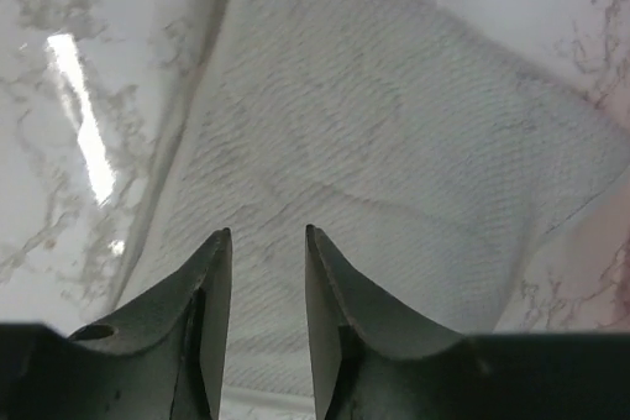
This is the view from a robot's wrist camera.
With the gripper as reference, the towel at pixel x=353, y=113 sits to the right.
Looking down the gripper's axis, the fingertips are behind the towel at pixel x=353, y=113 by 3.8 inches.
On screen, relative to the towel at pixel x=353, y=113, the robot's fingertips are lower.
